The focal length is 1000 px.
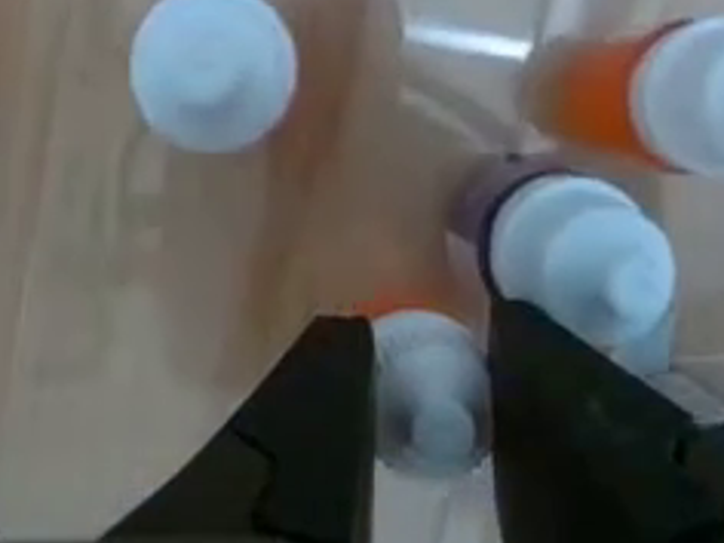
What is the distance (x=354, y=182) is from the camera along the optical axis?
13.9 centimetres

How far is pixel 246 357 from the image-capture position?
0.468 feet

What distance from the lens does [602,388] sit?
0.271 ft

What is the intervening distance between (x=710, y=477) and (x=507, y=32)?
0.084 m

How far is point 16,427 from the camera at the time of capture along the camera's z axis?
0.142 meters

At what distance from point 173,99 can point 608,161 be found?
0.072m

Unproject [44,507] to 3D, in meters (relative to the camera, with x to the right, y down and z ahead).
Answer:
(-0.046, 0.034, 0.144)

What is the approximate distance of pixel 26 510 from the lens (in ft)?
0.473

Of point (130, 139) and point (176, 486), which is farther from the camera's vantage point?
point (130, 139)

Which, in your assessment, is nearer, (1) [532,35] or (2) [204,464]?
(2) [204,464]

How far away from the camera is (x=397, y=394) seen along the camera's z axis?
0.095 metres

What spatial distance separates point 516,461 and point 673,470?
0.075 feet

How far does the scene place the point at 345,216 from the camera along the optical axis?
0.460 ft

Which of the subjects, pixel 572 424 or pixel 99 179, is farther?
pixel 99 179

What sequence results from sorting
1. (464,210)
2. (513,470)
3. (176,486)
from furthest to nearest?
(464,210)
(513,470)
(176,486)

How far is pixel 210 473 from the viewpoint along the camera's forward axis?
0.221 ft

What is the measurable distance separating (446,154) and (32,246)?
0.195ft

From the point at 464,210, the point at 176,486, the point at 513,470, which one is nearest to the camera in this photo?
the point at 176,486

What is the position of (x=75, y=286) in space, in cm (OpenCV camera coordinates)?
(-4.0, 0.2, 13.9)

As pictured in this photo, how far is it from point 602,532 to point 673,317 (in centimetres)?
8.2

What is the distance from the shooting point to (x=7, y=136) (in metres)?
0.134

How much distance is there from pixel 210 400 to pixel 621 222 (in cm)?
6.8

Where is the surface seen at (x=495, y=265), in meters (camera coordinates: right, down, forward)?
(0.015, -0.001, 0.110)
